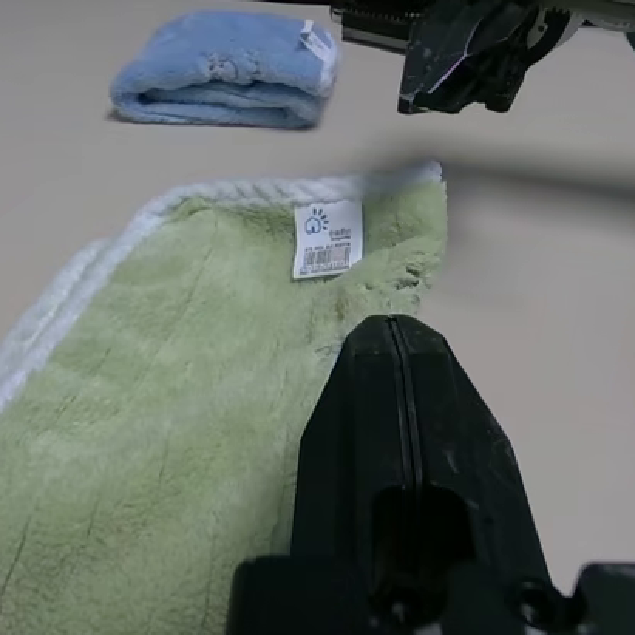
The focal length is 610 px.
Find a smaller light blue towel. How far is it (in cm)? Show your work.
Position in the image: (212, 67)
Edges: (128, 64), (335, 72)
Apparent size = √((335 - 128)² + (72 - 64)²) = 207 px
Actual size ≈ 15.5 cm
Depth = focal length · actual size / apparent size = 610 · 15.5 / 207 = 45.7 cm
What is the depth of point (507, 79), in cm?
24.3
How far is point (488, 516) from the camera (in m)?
0.077
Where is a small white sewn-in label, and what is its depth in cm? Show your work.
Position in the image: (328, 229)
Edges: (327, 204), (327, 275)
Apparent size = 275 - 204 = 71 px
Actual size ≈ 2.8 cm
Depth = focal length · actual size / apparent size = 610 · 2.8 / 71 = 24.1 cm
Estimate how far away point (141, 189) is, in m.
0.385
